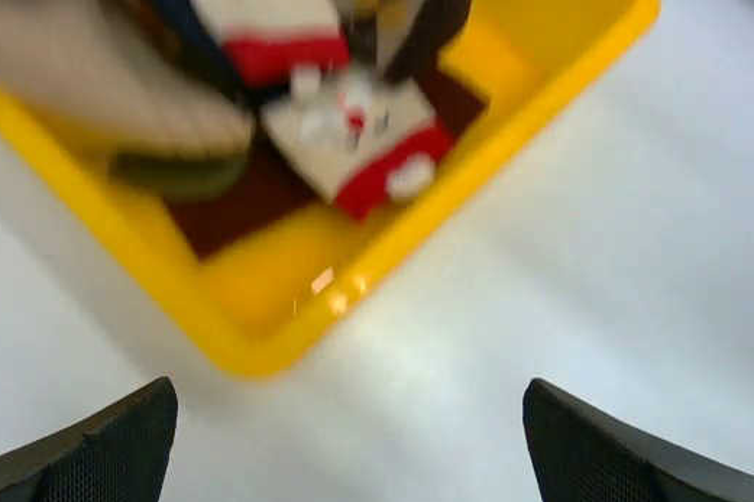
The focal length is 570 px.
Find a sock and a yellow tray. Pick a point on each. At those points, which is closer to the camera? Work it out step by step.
Sock: pixel (94, 74), depth ≈ 17.6 cm
Yellow tray: pixel (541, 35), depth ≈ 28.3 cm
Comparison: 17.6 < 28.3
Closer to the camera: sock
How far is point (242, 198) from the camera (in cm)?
24.4
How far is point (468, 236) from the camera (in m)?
0.27
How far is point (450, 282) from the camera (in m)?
0.27
